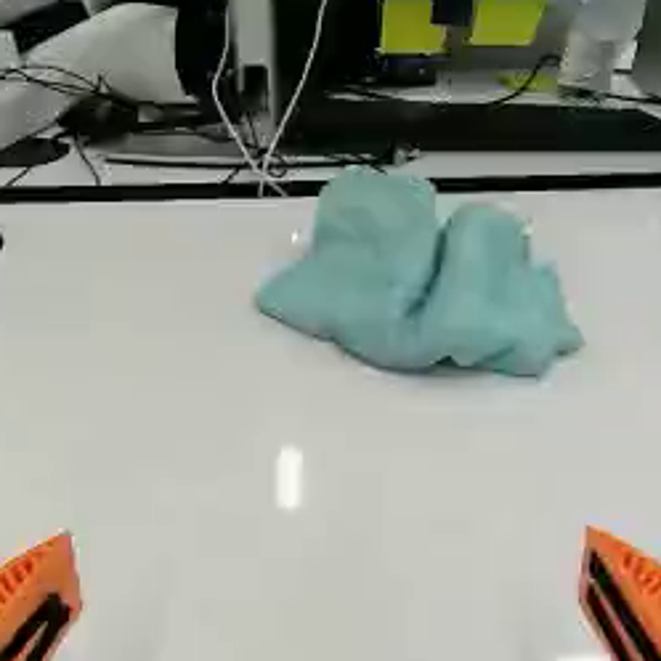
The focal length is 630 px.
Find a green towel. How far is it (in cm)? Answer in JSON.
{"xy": [404, 293], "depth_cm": 41.5}
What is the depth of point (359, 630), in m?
0.26
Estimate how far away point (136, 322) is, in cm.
43.3
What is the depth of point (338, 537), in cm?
29.5
